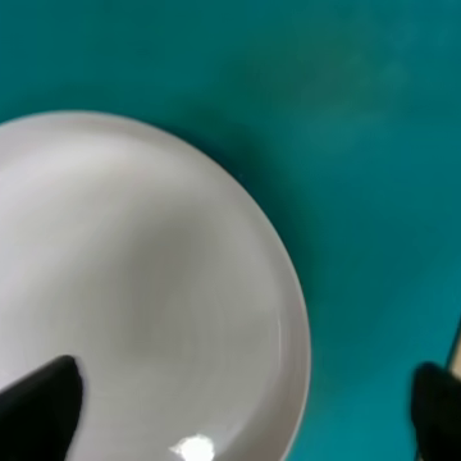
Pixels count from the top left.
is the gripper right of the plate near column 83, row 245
yes
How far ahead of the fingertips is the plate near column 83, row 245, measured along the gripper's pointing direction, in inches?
3.7 inches
